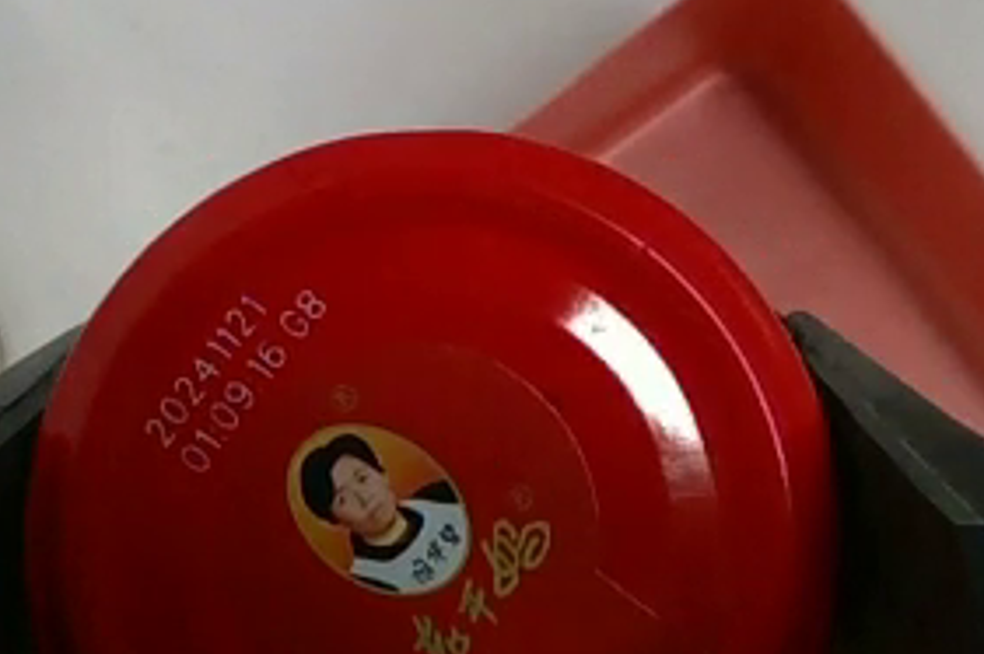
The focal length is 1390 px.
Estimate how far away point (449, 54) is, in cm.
33.2
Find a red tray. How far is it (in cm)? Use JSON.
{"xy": [754, 99], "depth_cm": 32.0}
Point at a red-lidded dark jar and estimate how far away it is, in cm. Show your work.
Location: (435, 526)
Edge pixels: (29, 549), (831, 549)
Apparent size = 831 − 29 = 802 px
Actual size ≈ 6.3 cm
Distance from the camera = focal length × actual size ÷ apparent size = 1390 × 6.3 ÷ 802 = 10.9 cm
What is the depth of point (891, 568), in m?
0.102
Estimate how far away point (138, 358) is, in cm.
10.9
